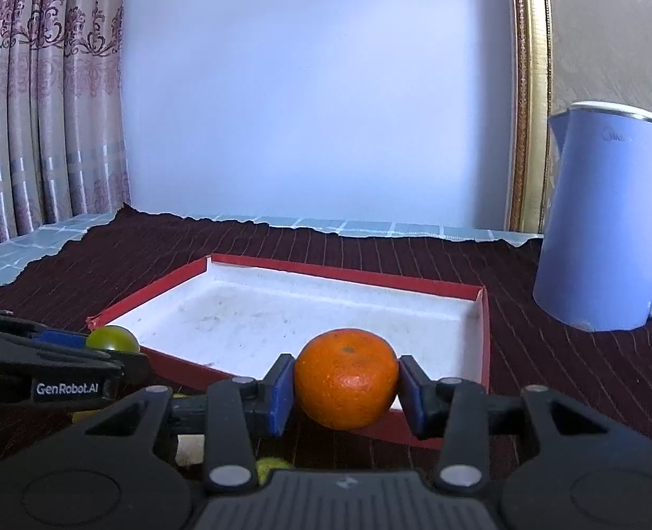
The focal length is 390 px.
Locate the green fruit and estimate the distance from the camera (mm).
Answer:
(114, 338), 201 mm

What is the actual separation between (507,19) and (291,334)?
81.6 cm

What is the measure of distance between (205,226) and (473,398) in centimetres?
67.7

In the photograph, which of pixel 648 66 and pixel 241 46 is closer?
pixel 648 66

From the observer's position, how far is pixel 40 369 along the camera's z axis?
113 millimetres

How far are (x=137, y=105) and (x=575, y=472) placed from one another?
1390 mm

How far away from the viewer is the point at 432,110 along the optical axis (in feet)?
2.698

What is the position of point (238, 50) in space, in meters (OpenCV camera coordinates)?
(-0.245, -0.582, 0.942)

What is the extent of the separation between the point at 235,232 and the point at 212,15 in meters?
0.739

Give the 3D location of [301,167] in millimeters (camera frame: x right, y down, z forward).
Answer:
(-63, -251, 989)

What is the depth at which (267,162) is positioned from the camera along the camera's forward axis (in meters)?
1.022

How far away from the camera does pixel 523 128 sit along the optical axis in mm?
663

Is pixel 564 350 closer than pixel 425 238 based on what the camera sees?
Yes

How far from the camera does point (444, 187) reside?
87.4 cm

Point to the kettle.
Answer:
(617,217)

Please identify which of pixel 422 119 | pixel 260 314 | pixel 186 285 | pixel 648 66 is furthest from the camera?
pixel 422 119

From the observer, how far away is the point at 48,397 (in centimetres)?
11.5

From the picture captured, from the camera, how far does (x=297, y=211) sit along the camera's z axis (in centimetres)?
103.7

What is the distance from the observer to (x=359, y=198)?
96.2 cm
